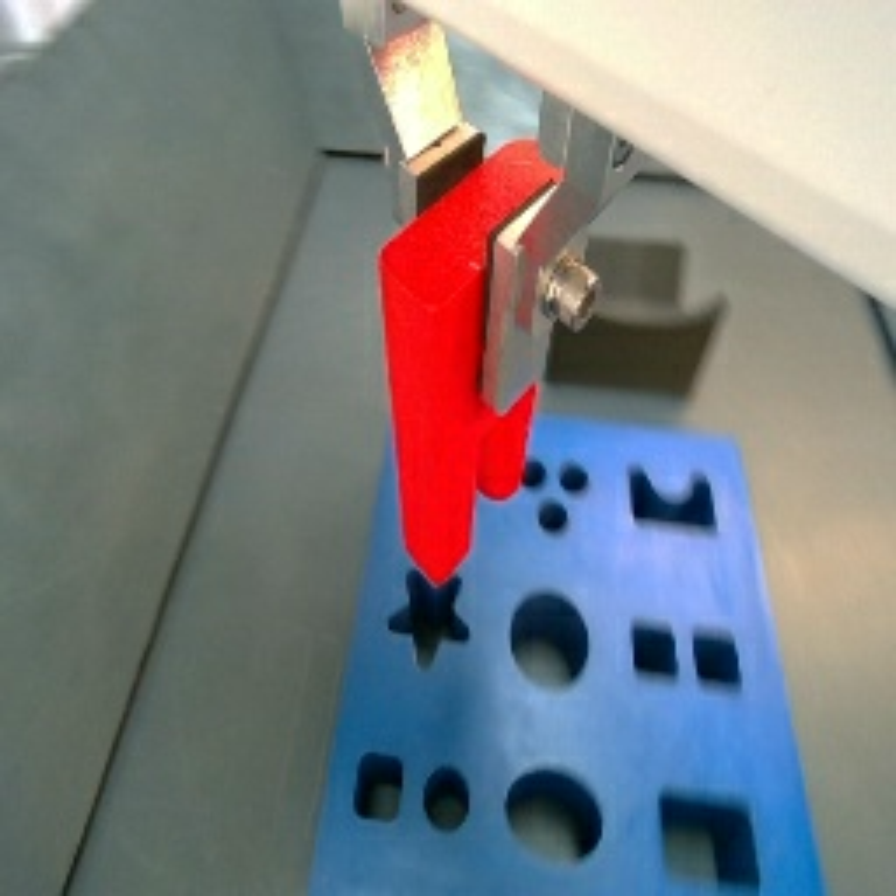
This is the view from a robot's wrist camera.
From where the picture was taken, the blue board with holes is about 28.0 centimeters away.
